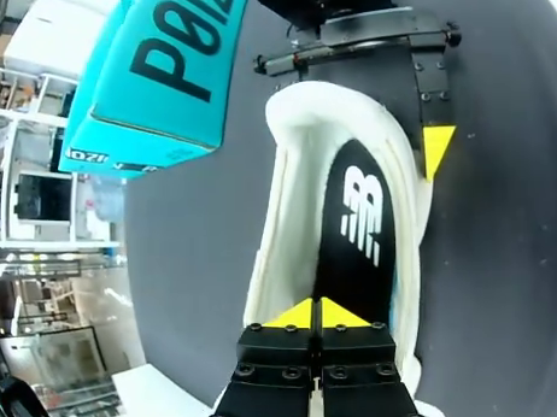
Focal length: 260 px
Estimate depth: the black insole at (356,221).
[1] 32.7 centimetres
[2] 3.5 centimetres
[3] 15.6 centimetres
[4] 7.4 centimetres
[3]
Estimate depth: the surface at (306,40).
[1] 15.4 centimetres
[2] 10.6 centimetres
[1]
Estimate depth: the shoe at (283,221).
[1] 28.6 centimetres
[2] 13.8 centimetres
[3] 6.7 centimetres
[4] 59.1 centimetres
[2]
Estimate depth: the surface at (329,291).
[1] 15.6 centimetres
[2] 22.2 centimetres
[1]
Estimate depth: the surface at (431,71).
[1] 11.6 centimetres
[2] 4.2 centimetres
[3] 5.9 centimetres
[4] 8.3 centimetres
[1]
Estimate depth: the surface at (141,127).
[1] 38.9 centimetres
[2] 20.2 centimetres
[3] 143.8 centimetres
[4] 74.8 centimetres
[2]
